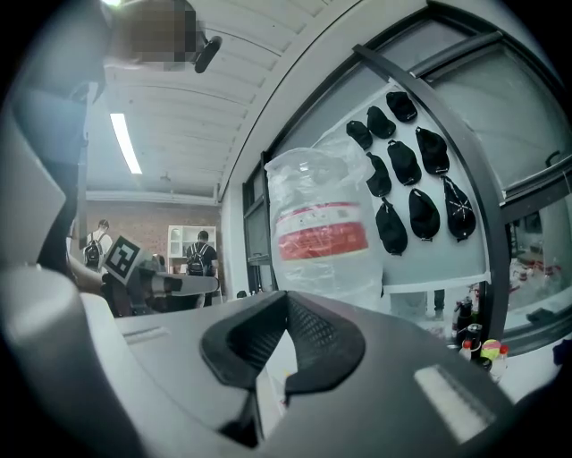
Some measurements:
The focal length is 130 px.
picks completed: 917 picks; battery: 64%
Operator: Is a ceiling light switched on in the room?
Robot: Yes, it is on.
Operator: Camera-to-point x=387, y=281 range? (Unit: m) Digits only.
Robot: 0.644
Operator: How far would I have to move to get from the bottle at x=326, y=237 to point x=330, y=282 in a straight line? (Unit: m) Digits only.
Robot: 0.083
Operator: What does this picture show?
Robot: A wide-angle view past a dark gripper shows a large clear plastic container with a red and white label, black caps hanging on a white board, and people wearing backpacks in the background of a room.
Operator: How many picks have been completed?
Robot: 917 picks have been completed.
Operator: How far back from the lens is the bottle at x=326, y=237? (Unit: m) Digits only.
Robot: 0.247
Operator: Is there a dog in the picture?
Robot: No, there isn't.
